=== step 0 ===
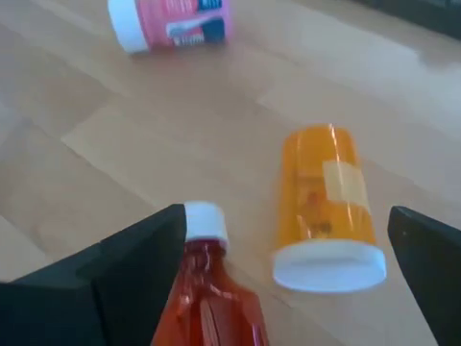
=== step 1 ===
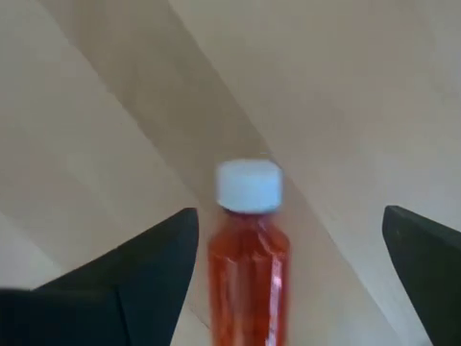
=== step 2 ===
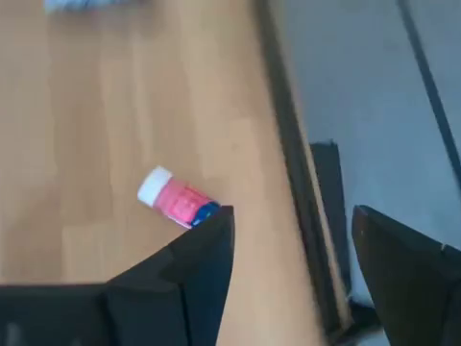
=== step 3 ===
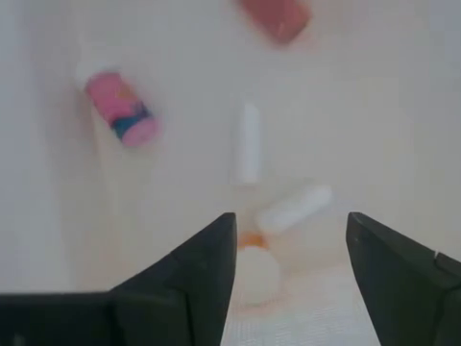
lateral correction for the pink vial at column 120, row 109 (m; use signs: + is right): -0.133
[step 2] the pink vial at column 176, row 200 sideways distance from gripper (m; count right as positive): -0.089
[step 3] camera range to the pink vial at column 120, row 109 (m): 0.275
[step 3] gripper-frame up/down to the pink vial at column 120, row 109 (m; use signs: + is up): 0.012
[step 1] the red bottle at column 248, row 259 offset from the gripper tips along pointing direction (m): 0.019
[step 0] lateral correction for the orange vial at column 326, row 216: right
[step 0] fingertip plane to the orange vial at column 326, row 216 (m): 0.012
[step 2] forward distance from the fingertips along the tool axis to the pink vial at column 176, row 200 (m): 0.170
